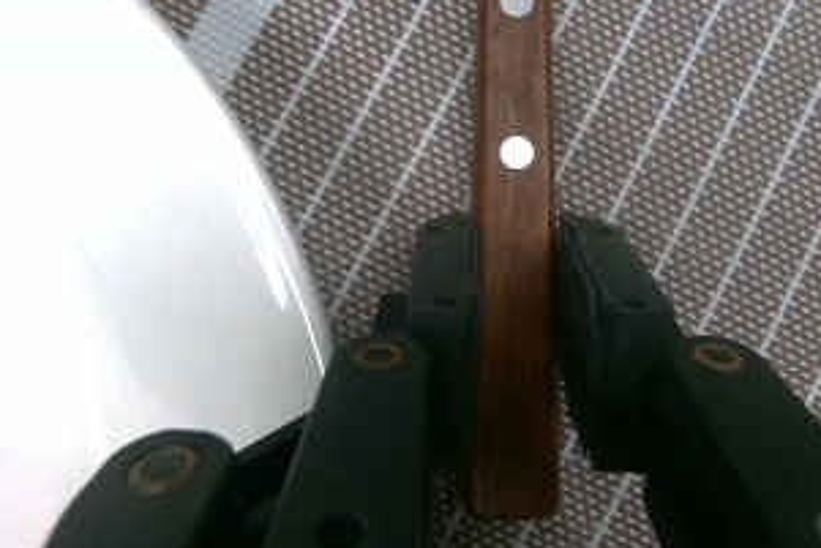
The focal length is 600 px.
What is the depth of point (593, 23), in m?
0.12
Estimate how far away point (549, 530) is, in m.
0.11
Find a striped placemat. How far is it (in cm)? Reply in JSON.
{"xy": [800, 64], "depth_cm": 12.0}
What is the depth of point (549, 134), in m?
0.09
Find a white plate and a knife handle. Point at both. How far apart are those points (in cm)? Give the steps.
White plate: at (64, 355), depth ≈ 9.6 cm
Knife handle: at (511, 478), depth ≈ 8.8 cm
Difference across the image ≈ 7.4 cm
Depth difference = 9.6 − 8.8 = 0.8 cm
Straight-line distance = √(difference across the image² + depth difference²) = √(7.4² + 0.8²) = 7.4 cm
